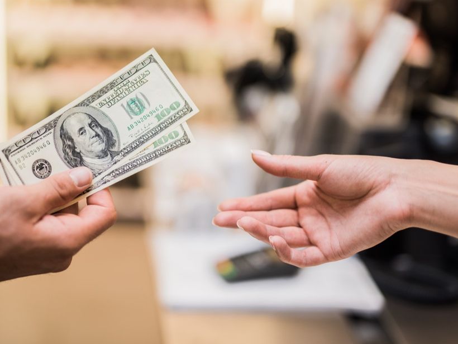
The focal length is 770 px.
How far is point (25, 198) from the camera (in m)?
0.545
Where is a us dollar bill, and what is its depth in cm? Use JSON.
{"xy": [101, 125], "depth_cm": 63.1}
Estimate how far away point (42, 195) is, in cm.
54.9
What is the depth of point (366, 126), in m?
0.848
